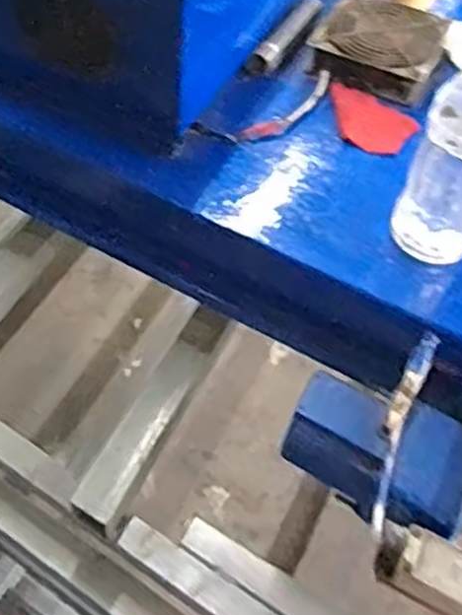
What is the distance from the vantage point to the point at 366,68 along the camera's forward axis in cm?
72.9

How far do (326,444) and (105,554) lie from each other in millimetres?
252

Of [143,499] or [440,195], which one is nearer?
[440,195]

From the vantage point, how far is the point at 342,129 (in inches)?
27.48

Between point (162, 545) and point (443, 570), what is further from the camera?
point (162, 545)

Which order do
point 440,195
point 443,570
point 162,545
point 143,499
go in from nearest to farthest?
point 443,570, point 440,195, point 162,545, point 143,499

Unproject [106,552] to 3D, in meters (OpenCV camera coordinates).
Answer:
(-0.117, 0.215, 0.724)

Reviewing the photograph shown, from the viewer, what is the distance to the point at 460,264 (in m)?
0.651

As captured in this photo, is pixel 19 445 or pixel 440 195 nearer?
pixel 440 195

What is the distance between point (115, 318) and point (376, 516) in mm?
1090

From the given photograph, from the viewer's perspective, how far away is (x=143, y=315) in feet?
5.155

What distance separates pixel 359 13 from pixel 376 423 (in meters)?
0.416

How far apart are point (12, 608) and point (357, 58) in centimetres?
95.3

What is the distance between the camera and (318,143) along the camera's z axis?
701 mm

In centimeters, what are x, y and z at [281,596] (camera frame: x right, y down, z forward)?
(3.5, 22.7, 68.1)

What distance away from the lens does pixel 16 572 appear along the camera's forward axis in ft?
3.897

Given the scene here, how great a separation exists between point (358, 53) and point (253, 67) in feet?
0.343

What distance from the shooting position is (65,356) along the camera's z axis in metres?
1.544

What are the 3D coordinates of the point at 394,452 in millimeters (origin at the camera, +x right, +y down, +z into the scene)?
(111, 96, 581)

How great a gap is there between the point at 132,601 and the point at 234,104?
45.8 cm

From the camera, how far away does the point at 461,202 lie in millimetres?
578

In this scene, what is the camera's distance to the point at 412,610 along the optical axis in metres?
1.290

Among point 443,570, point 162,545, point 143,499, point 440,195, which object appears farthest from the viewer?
point 143,499
